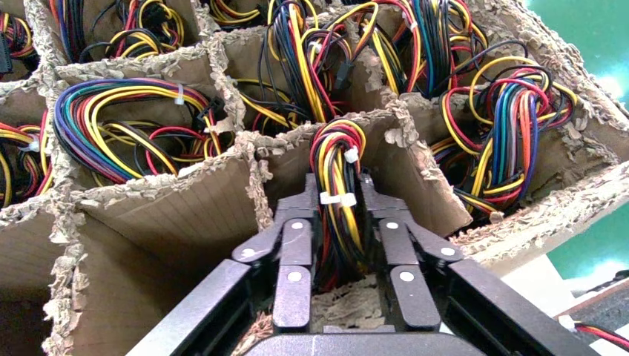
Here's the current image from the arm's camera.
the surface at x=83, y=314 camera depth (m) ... 0.135
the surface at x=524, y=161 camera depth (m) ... 0.159
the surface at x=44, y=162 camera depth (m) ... 0.170
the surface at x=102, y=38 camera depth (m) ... 0.206
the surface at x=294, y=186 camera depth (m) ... 0.205
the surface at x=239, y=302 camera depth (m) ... 0.088
